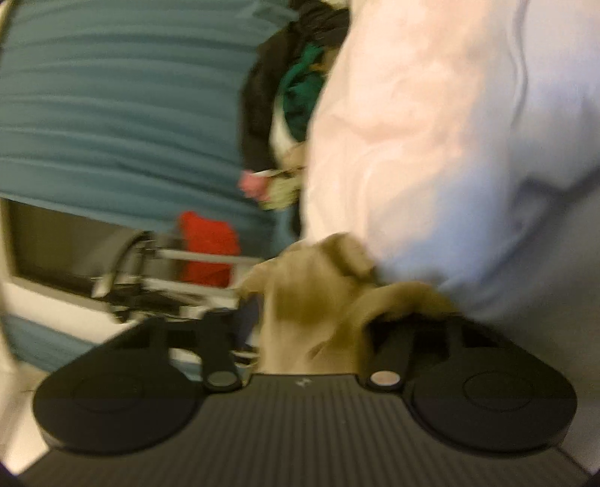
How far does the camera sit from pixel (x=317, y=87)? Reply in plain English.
It's roughly 70.2 centimetres from the lens.
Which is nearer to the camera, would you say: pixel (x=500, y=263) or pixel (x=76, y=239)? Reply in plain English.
The closer one is pixel (x=500, y=263).
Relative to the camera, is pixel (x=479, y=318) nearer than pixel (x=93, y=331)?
Yes.
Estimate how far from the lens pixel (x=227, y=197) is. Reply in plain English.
The camera is 119.6 centimetres from pixel (x=227, y=197).
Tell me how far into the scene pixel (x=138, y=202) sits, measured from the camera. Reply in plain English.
Approximately 108.3 centimetres.
